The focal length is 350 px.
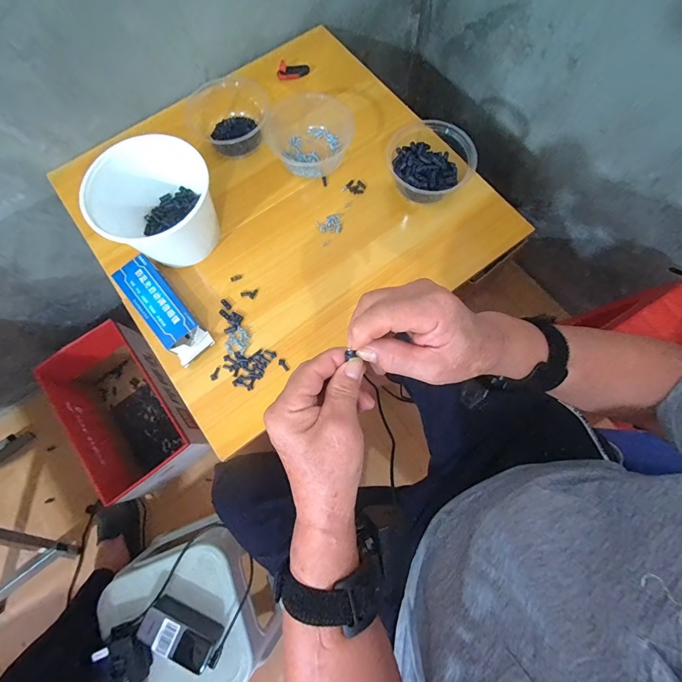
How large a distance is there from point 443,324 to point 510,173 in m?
0.863

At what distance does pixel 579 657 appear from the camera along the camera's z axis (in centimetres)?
19.3

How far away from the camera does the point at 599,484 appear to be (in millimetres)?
308

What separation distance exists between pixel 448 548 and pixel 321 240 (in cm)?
44.7

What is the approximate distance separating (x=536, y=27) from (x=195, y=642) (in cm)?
125.9

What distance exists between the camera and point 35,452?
97.6 centimetres

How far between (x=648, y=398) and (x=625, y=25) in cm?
60.3

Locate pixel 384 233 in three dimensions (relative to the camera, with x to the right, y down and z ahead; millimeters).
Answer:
(70, -173, 556)

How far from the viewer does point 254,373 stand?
0.504 metres

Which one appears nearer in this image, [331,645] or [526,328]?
[331,645]

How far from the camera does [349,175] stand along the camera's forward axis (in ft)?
1.929

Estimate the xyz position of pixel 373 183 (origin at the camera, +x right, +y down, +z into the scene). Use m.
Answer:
(0.055, -0.264, 0.578)

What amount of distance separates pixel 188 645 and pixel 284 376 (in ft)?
1.707

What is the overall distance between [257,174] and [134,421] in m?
0.777

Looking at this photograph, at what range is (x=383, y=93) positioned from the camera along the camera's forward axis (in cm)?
61.8

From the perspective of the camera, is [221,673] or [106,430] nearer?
[221,673]

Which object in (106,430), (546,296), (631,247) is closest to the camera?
(631,247)

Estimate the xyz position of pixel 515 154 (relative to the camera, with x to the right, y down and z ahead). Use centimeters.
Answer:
(43.4, -46.3, 85.7)

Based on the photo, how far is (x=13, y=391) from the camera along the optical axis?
95.9 cm

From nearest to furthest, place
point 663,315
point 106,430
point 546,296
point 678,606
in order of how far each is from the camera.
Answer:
1. point 678,606
2. point 663,315
3. point 106,430
4. point 546,296

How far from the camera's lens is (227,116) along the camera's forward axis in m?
0.588

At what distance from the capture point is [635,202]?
71.8cm

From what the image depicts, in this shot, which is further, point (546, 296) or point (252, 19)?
point (546, 296)
